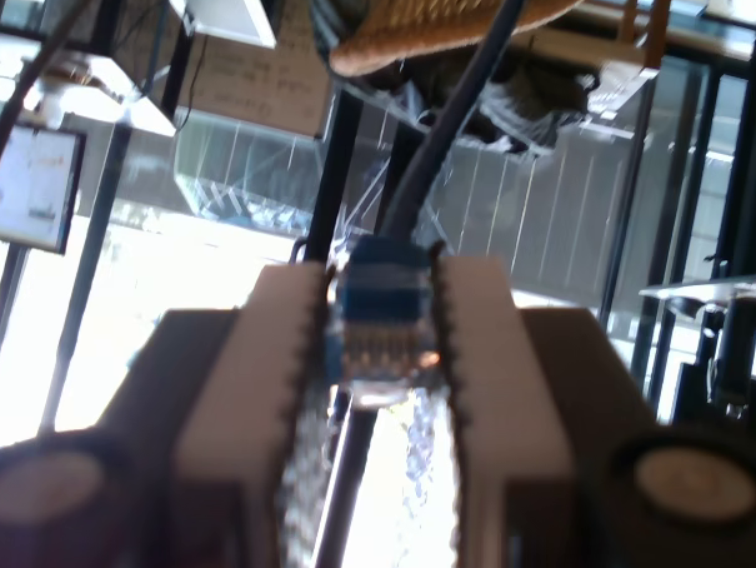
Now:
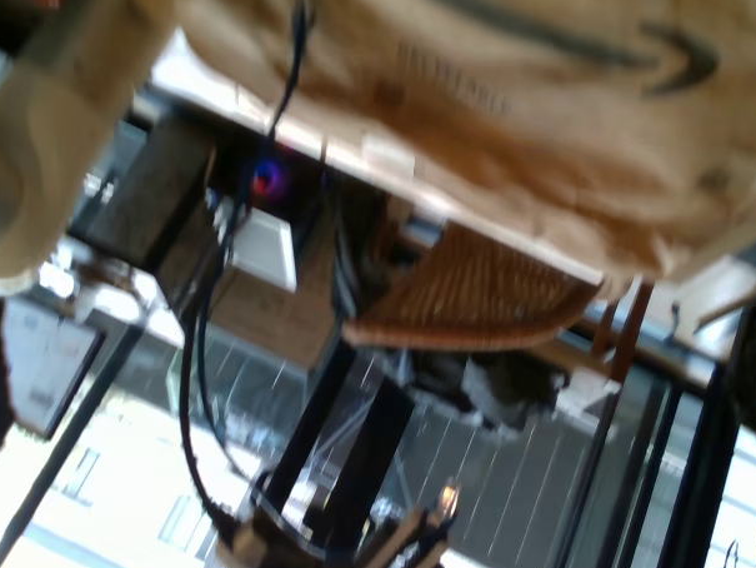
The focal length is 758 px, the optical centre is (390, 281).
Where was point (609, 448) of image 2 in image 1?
[647, 156]
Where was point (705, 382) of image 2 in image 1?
[747, 56]
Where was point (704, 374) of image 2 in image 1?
[745, 47]
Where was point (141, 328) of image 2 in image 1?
[128, 128]
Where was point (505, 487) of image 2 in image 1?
[544, 216]
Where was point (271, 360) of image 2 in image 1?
[276, 135]
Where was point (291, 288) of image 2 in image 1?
[269, 44]
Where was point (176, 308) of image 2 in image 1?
[151, 94]
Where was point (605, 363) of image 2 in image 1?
[638, 48]
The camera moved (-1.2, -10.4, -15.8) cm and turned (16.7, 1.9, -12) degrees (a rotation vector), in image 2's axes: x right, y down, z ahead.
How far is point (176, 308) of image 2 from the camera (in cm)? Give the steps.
Match in image 1: (151, 94)
Lens distortion: small
Corrected for the turn = (151, 94) rotated by (-16.7, -1.9, 12) degrees = (153, 270)
Shift in y = 270 − 308 = -38 px
Pixels from centre = 270 − 281 = -11 px
Depth = (focal length × move down − pixels from centre × move ahead) / shift = (758 × (-10.4) − (-11) × (-15.8)) / (-38) = (-7883.2 − 173.8) / (-38) = -8057 / (-38) = 212.0 cm
